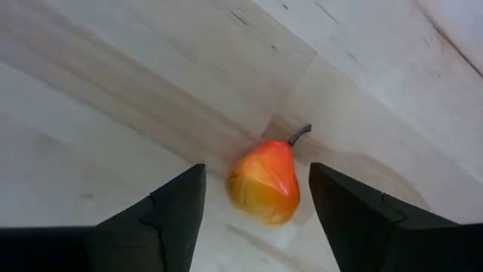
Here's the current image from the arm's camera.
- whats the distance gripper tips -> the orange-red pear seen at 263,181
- It measures 1.9 centimetres.
